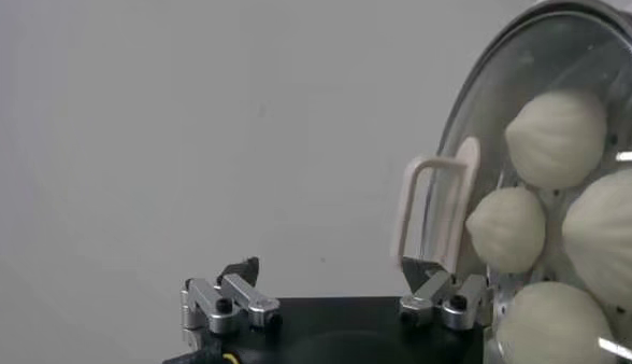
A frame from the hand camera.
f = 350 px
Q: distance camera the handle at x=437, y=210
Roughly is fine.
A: 39 centimeters or so.
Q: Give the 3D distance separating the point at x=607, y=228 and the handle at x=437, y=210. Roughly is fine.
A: Around 21 centimeters.
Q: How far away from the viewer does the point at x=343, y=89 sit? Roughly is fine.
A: Approximately 58 centimeters.
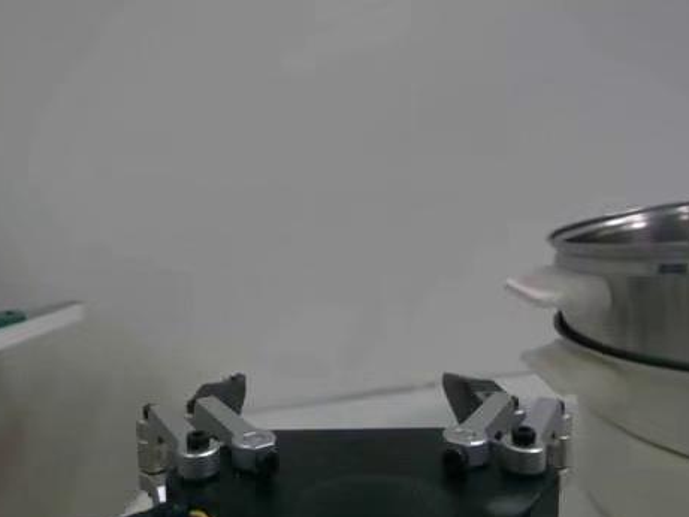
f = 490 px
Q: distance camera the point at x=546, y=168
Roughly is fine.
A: 67 centimeters or so.
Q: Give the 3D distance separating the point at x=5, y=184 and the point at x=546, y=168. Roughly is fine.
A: Around 78 centimeters.
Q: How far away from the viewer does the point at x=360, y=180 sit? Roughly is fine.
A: Approximately 68 centimeters.
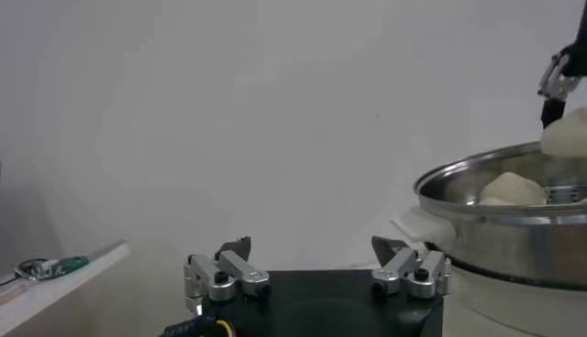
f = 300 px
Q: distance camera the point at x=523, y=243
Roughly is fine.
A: 26 centimeters or so.
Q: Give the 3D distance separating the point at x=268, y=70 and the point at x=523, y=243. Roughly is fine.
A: Around 55 centimeters.
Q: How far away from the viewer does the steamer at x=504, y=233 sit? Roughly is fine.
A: Approximately 27 centimeters.
